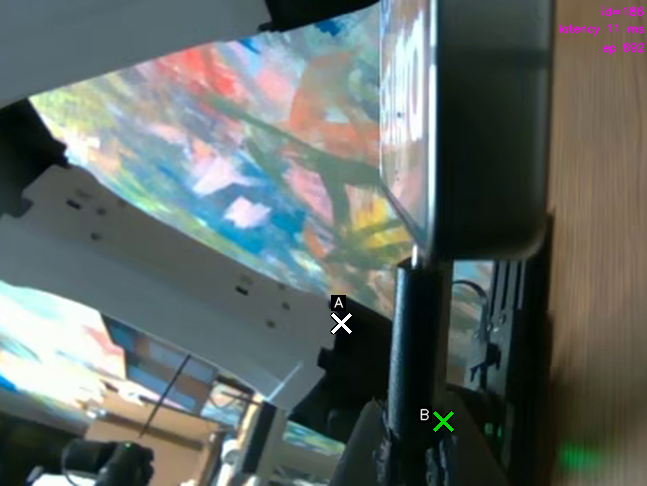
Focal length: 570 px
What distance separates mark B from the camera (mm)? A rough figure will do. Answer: 80 millimetres
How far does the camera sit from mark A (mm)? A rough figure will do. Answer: 378 millimetres
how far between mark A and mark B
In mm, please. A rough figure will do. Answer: 299 millimetres
